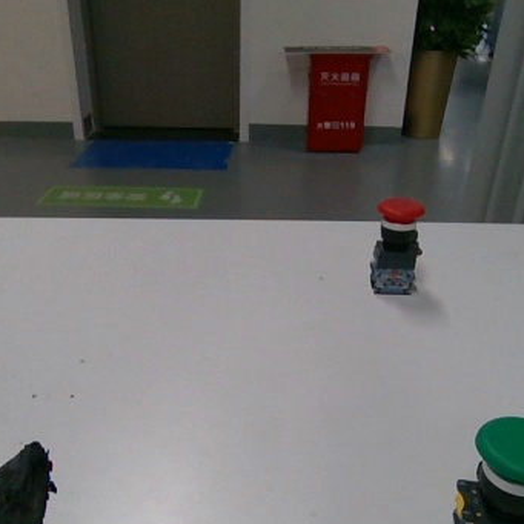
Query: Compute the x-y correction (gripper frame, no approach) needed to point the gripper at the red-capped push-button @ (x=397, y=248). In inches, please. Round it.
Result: 5 in right, then 5 in down
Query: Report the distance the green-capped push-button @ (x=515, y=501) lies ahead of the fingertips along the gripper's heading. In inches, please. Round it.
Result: approx. 4 in
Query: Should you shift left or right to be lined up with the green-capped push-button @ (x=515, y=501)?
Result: right
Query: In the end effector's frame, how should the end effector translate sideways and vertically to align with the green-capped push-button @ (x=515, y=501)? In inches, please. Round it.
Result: 4 in right, then 4 in down
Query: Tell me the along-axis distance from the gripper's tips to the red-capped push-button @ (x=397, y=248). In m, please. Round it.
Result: approx. 0.39 m
